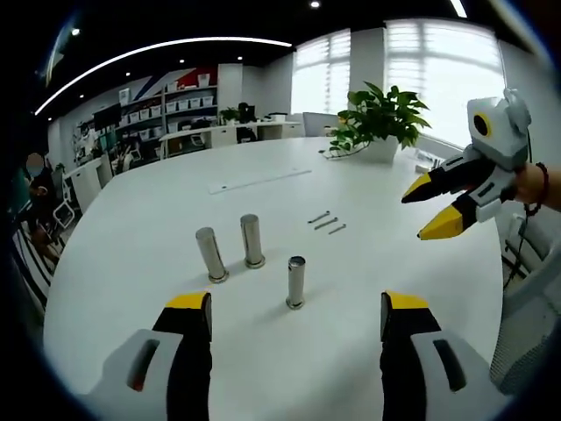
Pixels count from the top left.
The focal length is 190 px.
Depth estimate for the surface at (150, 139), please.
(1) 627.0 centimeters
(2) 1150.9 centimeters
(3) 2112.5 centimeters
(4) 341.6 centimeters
(4)
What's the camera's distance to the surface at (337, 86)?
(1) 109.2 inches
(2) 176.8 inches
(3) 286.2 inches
(1)
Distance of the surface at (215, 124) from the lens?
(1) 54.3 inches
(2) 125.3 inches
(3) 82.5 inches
(2)
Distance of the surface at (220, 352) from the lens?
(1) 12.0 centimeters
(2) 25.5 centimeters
(1)
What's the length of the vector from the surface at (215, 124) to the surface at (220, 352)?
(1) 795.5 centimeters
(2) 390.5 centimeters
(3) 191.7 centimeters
(2)
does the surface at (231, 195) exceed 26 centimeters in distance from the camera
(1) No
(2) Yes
(2)
